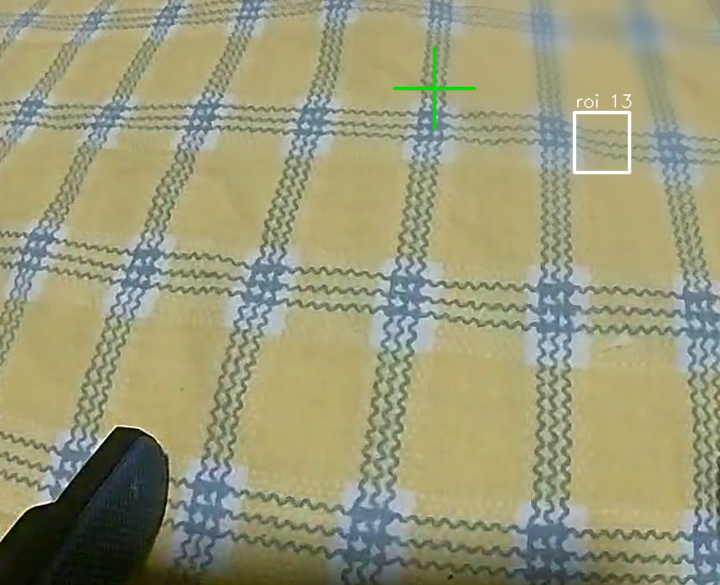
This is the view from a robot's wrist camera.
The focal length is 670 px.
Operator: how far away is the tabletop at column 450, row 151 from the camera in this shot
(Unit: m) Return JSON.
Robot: {"estimate_m": 0.148}
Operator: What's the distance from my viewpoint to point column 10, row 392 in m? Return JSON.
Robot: {"estimate_m": 0.127}
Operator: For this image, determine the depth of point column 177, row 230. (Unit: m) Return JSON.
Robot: {"estimate_m": 0.145}
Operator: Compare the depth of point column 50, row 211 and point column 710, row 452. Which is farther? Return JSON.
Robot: {"estimate": "point column 50, row 211"}
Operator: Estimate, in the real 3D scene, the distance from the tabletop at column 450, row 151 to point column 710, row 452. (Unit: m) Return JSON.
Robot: {"estimate_m": 0.085}
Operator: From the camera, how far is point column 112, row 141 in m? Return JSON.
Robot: {"estimate_m": 0.163}
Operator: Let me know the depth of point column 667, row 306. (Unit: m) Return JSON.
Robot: {"estimate_m": 0.120}
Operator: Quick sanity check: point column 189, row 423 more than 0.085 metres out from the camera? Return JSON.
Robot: {"estimate": true}
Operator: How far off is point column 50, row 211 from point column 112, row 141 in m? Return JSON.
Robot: {"estimate_m": 0.025}
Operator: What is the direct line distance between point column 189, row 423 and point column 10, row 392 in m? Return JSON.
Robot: {"estimate_m": 0.043}
